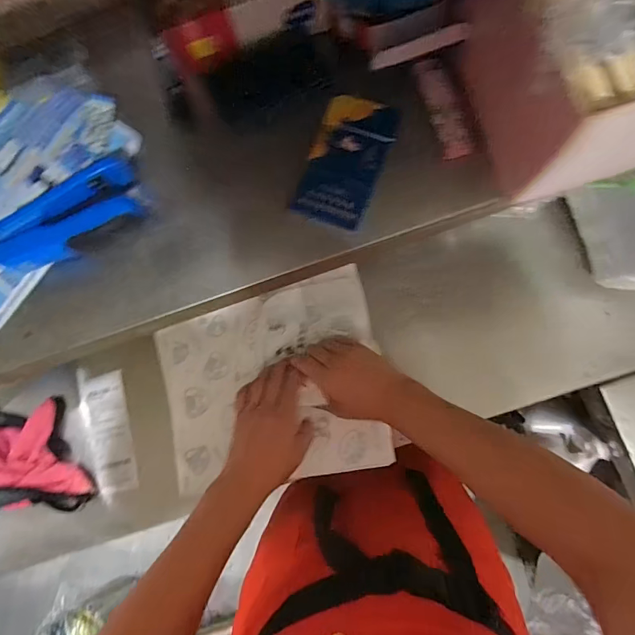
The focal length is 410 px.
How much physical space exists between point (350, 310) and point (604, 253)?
0.320 m

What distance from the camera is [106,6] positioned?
34.0 cm

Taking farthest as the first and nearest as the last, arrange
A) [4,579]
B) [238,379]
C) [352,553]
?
[4,579] > [238,379] > [352,553]

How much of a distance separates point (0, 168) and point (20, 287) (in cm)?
10.7

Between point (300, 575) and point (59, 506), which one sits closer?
point (300, 575)

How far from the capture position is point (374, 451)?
52.5 centimetres

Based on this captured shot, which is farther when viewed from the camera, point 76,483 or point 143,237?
point 76,483

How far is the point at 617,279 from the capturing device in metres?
0.508

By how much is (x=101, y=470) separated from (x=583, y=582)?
23.13 inches

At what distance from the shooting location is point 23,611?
4.255ft

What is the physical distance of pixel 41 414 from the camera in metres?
0.606

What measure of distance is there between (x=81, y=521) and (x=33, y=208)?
1.575 ft

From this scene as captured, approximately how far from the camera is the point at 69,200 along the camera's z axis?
0.320 metres

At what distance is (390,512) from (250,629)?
0.200 m

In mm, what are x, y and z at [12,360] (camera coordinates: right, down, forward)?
(-246, 35, 333)

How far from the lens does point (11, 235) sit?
0.313 metres

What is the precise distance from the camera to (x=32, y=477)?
1.890 feet

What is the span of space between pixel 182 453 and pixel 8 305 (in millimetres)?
296

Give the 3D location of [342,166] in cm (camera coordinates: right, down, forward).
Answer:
(1.9, -11.3, 30.9)

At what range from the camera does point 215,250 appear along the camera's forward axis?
0.344 metres

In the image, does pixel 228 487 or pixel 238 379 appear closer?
pixel 228 487

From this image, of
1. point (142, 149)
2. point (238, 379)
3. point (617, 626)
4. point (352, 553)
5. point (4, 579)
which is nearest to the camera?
point (617, 626)

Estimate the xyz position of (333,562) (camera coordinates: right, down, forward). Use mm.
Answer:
(15, 233, 393)
